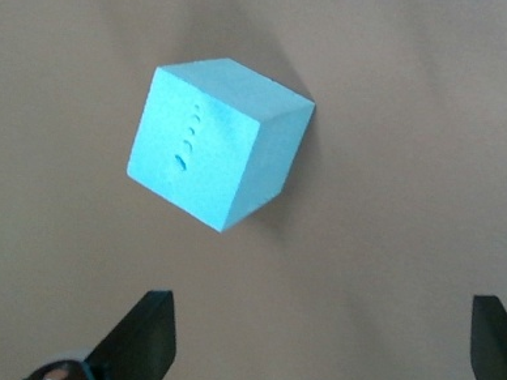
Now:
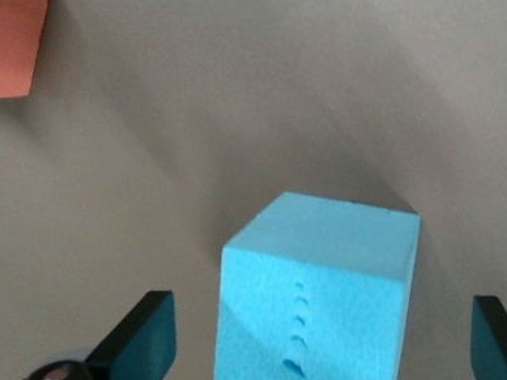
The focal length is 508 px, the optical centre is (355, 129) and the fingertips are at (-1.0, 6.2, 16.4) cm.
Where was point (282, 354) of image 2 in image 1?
[175, 150]
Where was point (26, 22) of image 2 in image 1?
out of view
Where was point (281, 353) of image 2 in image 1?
[175, 149]
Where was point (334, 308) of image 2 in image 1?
[214, 128]
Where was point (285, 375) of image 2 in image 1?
[174, 165]
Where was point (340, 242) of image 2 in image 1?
[239, 92]
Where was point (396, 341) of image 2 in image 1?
[247, 161]
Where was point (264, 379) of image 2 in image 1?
[161, 163]
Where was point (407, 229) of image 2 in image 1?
[295, 105]
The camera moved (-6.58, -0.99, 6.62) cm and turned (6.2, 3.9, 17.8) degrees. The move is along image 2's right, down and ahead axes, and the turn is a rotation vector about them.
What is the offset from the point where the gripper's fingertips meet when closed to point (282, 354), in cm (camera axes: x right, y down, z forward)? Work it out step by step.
In image 1: (175, 150)
Lens distortion: small
With the camera's turn undone = (175, 150) rotated by (-6.2, -3.9, -17.8) degrees = (157, 268)
Disparity in x = 157 - 282 = -125 px
Pixels from centre = 157 - 355 = -198 px
Depth = (focal length * move right - pixels from centre * move ahead) / disparity = (508 * (-6.58) - (-198) * 6.62) / (-125) = (-3342.64 - (-1310.76)) / (-125) = -2031.88 / (-125) = 16.3 cm
Right of the camera = (x - centre x) * depth / focal length = (282 - 355) * 16.3 / 508 = -2.3 cm
Down from the camera = (y - centre y) * depth / focal length = (354 - 129) * 16.3 / 508 = 7.2 cm
Offset = (right, down, depth) - fingertips = (-2.3, 7.2, 16.3) - (-1.0, 6.2, 16.4) = (-1.3, 1.0, -0.1) cm
Would closing now pinch that exact spot? yes
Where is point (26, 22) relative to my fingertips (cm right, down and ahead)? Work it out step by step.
In image 1: out of view, so can't triangulate
Depth by eye ≈ 21.6 cm
Right of the camera = (x - centre x) * depth / focal length = (26 - 355) * 21.6 / 508 = -14.0 cm
Down from the camera = (y - centre y) * depth / focal length = (22 - 129) * 21.6 / 508 = -4.5 cm
Offset = (right, down, depth) - fingertips = (-14.0, -4.5, 21.6) - (-1.0, 6.2, 16.4) = (-13.0, -10.7, 5.2) cm
Would closing now pinch that exact spot? no
